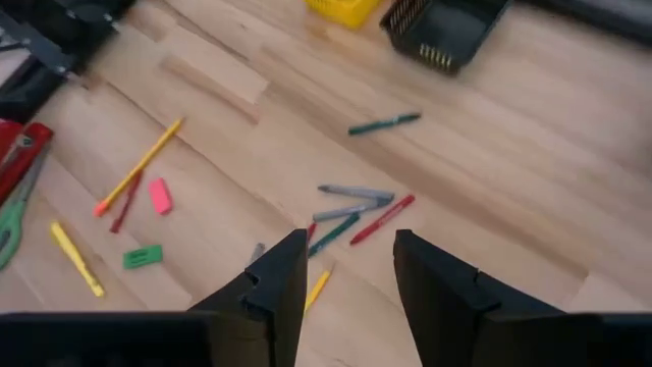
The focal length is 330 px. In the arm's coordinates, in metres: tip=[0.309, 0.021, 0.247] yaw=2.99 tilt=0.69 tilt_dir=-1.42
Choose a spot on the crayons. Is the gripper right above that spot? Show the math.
Crayons: pixel (350, 208)
Where the gripper would land: (390, 272)
Gap right in the picture ≈ -0.041 m
Gap up in the picture ≈ 0.071 m
Picture right, in the arm's axes = (cos(yaw), sin(yaw)) = (cos(2.99), sin(2.99)) = (-0.989, 0.151)
Picture up, in the arm's axes = (-sin(yaw), cos(yaw)) = (-0.151, -0.989)
Move = gap right * picture right + gap up * picture up = -0.041 * (-0.989, 0.151) + 0.071 * (-0.151, -0.989) = (0.030, -0.076) m
Target = tip + move = (0.309, 0.021) + (0.030, -0.076) = (0.339, -0.055) m
Distance to move = sqrt(0.030^2 + (-0.076)^2) = 0.082 m
Lined up (within 0.02 m)? 0.082 >= 0.02, so no
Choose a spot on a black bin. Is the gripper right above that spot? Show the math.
Black bin: pixel (442, 30)
Where the gripper would land: (390, 272)
Gap right in the picture ≈ 0.082 m
Gap up in the picture ≈ 0.298 m
Picture right, in the arm's axes = (cos(yaw), sin(yaw)) = (cos(2.99), sin(2.99)) = (-0.989, 0.151)
Picture up, in the arm's axes = (-sin(yaw), cos(yaw)) = (-0.151, -0.989)
Move = gap right * picture right + gap up * picture up = 0.082 * (-0.989, 0.151) + 0.298 * (-0.151, -0.989) = (-0.126, -0.282) m
Target = tip + move = (0.309, 0.021) + (-0.126, -0.282) = (0.183, -0.261) m
Distance to move = sqrt((-0.126)^2 + (-0.282)^2) = 0.309 m
Lined up (within 0.02 m)? 0.309 >= 0.02, so no
